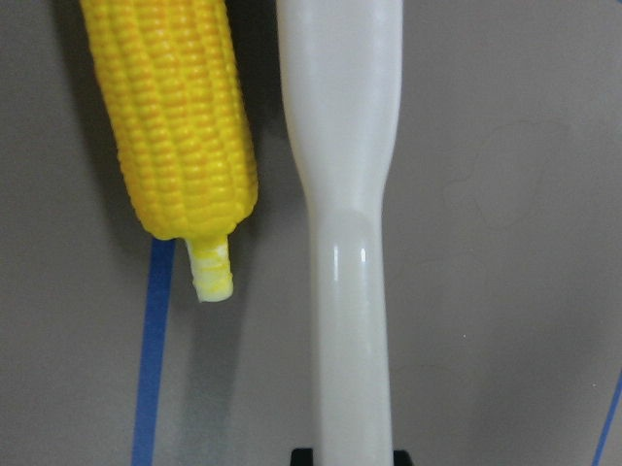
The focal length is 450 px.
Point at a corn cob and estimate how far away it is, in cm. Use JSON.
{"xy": [162, 52], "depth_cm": 14.3}
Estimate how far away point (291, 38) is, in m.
0.128
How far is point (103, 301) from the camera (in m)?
0.199
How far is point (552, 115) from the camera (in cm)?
28.9
